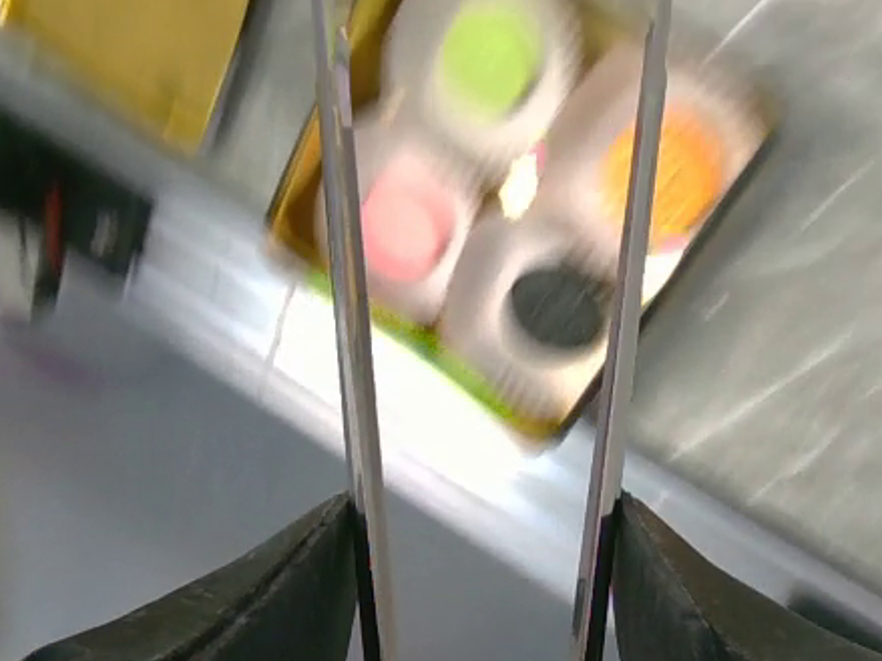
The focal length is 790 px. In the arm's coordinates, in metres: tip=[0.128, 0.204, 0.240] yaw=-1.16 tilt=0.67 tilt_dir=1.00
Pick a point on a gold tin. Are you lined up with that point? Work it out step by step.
Gold tin: at (141, 15)
Where the gripper would land if it went straight down: (718, 299)
Error right in the picture ~ -0.313 m
Error up in the picture ~ 0.133 m
Picture right, in the arm's axes = (cos(yaw), sin(yaw)) = (cos(-1.16), sin(-1.16)) = (0.399, -0.917)
Picture up, in the arm's axes = (-sin(yaw), cos(yaw)) = (0.917, 0.399)
Move = error right * picture right + error up * picture up = -0.313 * (0.399, -0.917) + 0.133 * (0.917, 0.399) = (-0.003, 0.340) m
Goal = tip + move = (0.128, 0.204) + (-0.003, 0.340) = (0.125, 0.544) m
Length of the move = sqrt((-0.003)**2 + 0.340**2) = 0.340 m
Lined up (within 0.02 m)? 0.340 >= 0.02, so no
